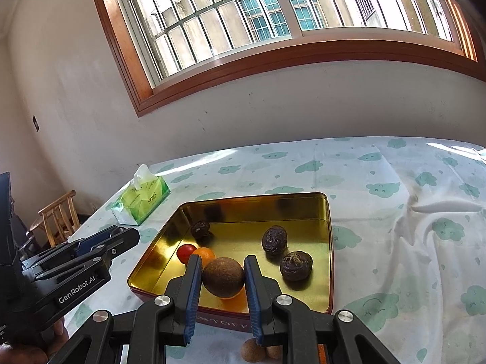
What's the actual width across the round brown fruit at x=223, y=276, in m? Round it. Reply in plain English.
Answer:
I'd estimate 0.02 meters.
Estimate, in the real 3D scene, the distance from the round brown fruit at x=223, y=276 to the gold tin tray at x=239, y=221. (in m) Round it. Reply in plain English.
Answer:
Estimated: 0.23 meters.
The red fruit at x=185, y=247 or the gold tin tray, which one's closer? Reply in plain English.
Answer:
The red fruit is closer to the camera.
